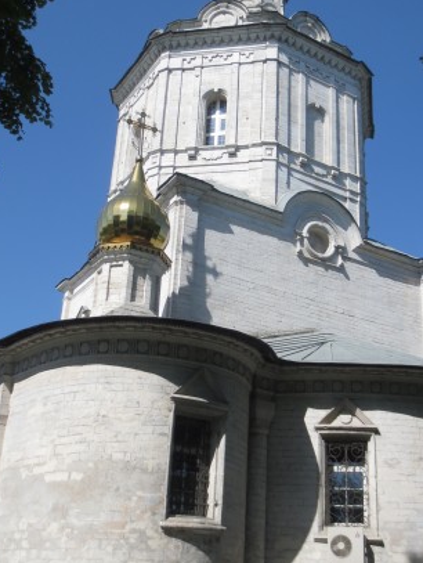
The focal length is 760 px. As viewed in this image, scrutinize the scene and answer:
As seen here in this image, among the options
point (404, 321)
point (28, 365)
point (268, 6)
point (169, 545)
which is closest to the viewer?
point (169, 545)

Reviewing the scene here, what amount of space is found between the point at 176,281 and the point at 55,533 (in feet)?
22.6

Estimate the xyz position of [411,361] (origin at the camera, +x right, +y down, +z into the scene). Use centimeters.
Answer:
(429, 172, 1617)

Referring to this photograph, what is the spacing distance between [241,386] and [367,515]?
3375 mm

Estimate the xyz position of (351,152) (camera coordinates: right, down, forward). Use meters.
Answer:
(4.27, -3.91, 22.93)

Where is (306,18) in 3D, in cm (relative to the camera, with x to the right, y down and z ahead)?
(302, -838, 2410)

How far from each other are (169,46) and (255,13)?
112 inches

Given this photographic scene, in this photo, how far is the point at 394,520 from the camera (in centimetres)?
1410

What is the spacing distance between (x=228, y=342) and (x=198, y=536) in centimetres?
341

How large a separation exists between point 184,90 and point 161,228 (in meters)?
6.74

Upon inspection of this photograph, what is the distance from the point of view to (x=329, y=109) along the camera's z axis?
22.8 m

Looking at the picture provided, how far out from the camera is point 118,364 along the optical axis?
13.5 metres

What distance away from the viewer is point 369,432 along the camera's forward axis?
1472 cm

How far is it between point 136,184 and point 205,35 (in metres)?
7.59

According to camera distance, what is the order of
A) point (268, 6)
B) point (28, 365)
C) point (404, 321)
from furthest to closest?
1. point (268, 6)
2. point (404, 321)
3. point (28, 365)

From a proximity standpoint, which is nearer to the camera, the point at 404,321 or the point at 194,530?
the point at 194,530

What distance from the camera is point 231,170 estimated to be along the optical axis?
21.2 meters

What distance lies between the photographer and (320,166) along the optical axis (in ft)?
72.5

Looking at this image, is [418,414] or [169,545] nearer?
[169,545]

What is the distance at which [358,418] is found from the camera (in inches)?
585

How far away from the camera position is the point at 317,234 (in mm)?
20914

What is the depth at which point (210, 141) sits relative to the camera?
22.1 m

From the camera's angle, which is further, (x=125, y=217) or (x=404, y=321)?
(x=404, y=321)
